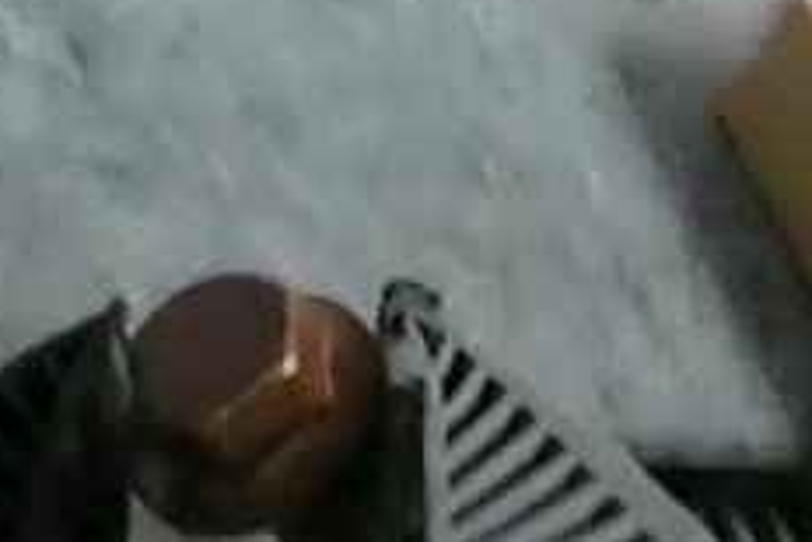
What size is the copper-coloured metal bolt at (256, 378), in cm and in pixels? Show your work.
Real span ≈ 2.1 cm
Opposite edges: (252, 534), (259, 276)
Span in the image = √((259 - 252)² + (534 - 276)²) = 258 px
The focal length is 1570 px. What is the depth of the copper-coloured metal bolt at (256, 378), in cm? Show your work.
Depth = focal length · real span / span in the image = 1570 · 2.1 / 258 = 12.8 cm
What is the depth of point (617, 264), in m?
0.32
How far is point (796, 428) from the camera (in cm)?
29.5
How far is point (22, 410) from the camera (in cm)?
11.9
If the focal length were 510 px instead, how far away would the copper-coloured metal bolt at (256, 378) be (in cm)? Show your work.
Depth = focal length · real span / span in the image = 510 · 2.1 / 258 = 4.2 cm
